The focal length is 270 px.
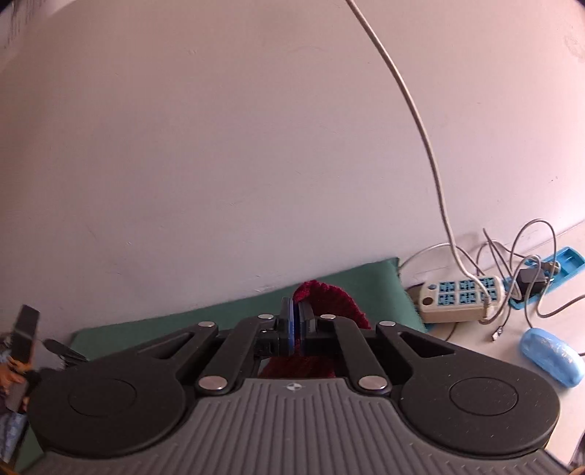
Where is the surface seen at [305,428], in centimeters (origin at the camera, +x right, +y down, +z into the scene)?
(0.1, 3.7, 4.6)

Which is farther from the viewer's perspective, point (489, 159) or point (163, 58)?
point (489, 159)

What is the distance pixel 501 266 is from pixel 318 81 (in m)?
0.463

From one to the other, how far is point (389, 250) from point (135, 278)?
1.639 ft

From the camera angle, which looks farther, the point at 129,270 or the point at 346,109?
the point at 129,270

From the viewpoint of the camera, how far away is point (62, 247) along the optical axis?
0.472 meters

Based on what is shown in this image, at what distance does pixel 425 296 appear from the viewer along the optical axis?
450mm

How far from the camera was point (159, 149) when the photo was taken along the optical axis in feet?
1.244

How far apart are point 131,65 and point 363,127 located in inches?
14.59

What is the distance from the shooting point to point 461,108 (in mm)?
341

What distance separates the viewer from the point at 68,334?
611mm

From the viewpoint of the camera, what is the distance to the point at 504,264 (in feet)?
1.388

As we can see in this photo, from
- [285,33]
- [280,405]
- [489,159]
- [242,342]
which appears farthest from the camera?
[489,159]

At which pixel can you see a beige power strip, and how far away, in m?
(461, 298), 0.409 m

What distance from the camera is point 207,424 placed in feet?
0.150

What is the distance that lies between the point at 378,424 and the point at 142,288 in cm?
58.7

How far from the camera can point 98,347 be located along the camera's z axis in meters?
0.466

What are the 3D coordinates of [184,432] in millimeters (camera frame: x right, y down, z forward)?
(-23, 38, 43)

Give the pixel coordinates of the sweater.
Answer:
[329, 296]
